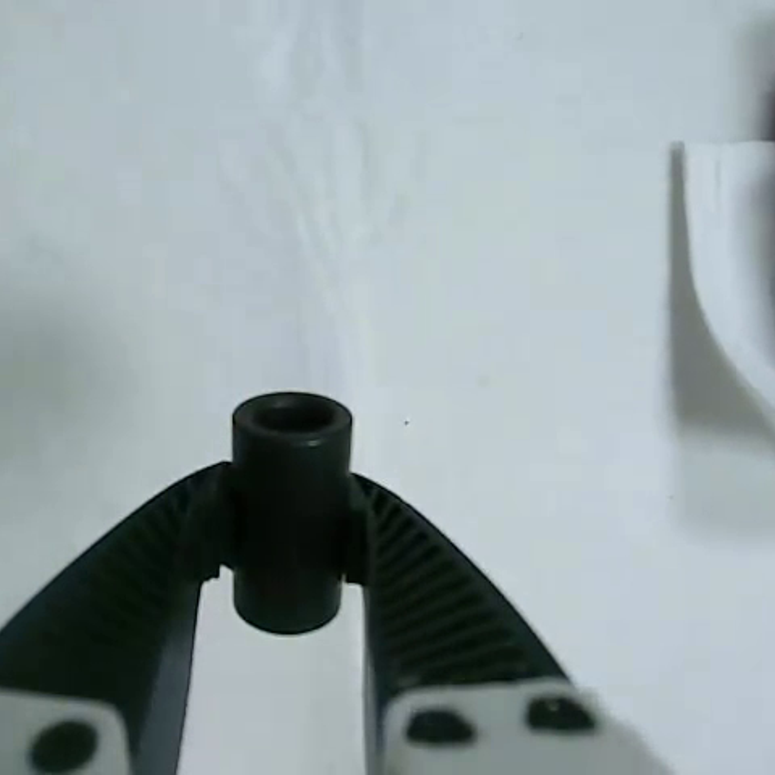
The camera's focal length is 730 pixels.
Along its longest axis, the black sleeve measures 4 cm.
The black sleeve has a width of 2 cm.
